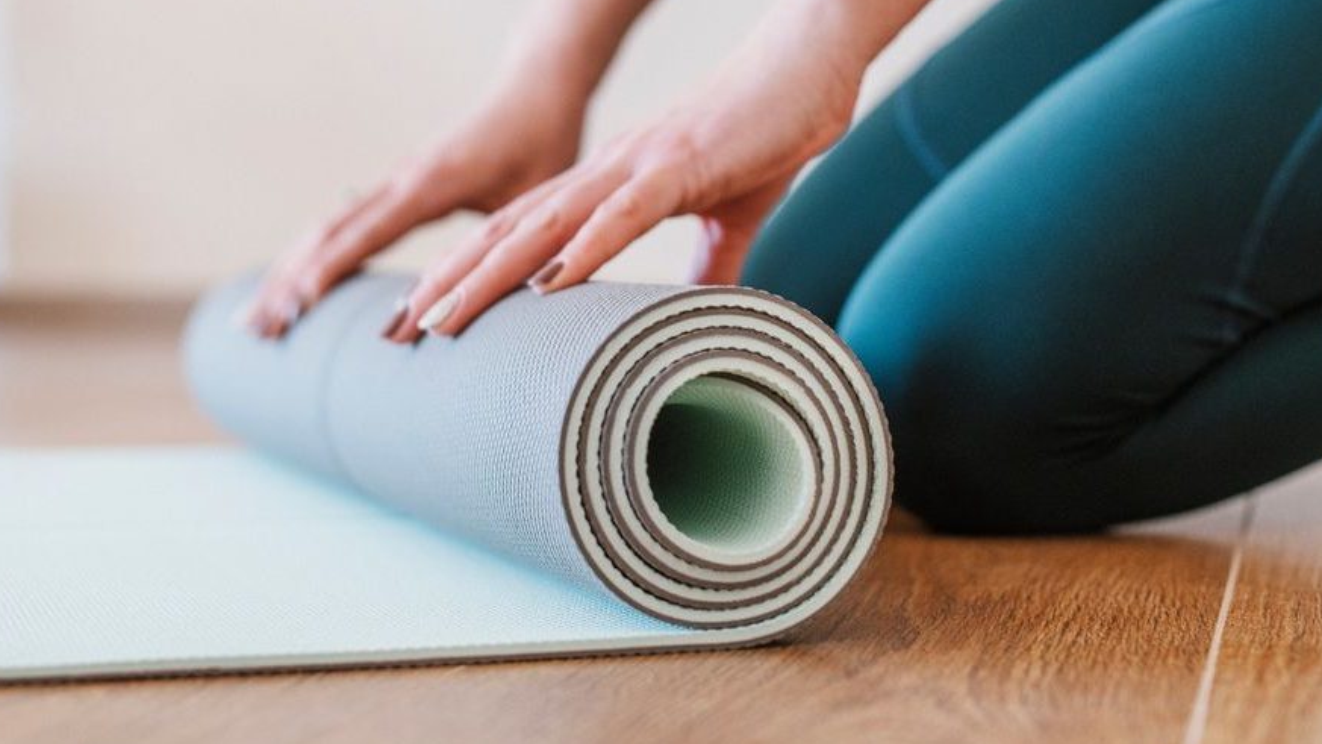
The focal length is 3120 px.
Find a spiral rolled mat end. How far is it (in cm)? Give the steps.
Pixel: (724, 464)
Edges: (691, 290), (762, 637)
Apparent span = √((762 - 691)² + (637 - 290)²) = 354 px
Physical span ≈ 11.0 cm
Distance = focal length · physical span / apparent span = 3120 · 11.0 / 354 = 96.9 cm
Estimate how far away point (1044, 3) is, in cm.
135.2
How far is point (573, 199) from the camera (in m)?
1.038
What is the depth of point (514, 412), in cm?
97.7
